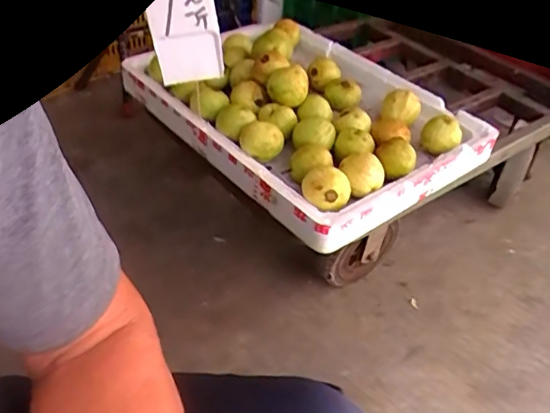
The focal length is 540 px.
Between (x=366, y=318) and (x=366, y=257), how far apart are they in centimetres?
12.1

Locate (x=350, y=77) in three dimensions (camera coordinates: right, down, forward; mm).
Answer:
(150, -259, 1082)

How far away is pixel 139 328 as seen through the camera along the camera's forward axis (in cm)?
38.4

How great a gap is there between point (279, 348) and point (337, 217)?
1.080ft

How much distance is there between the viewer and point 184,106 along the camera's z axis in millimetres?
955

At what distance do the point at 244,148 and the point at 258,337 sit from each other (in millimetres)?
366

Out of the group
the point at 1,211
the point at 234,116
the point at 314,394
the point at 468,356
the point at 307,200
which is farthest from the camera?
the point at 468,356

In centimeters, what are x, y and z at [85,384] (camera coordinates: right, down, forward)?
(-12.3, 11.5, 35.0)

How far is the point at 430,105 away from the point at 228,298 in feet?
1.91

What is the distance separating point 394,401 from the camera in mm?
894

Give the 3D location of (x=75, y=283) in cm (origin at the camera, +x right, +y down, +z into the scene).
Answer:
(-12.4, 4.8, 33.6)

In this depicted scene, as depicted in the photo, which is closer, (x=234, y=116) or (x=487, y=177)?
(x=234, y=116)

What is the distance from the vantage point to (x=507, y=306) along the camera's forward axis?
3.719 feet

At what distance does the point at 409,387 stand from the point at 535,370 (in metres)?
0.24

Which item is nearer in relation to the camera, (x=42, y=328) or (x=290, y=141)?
(x=42, y=328)

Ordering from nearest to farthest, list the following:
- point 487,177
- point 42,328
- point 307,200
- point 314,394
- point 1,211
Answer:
point 1,211 → point 42,328 → point 314,394 → point 307,200 → point 487,177

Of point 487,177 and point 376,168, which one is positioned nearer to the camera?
point 376,168

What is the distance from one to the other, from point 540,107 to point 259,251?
830 millimetres

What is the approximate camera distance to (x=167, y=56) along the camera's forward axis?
798mm

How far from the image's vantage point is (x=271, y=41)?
1.04 metres

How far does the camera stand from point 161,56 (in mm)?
800

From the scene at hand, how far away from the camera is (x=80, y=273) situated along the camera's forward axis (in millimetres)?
336

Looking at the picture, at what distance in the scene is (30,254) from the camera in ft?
1.01
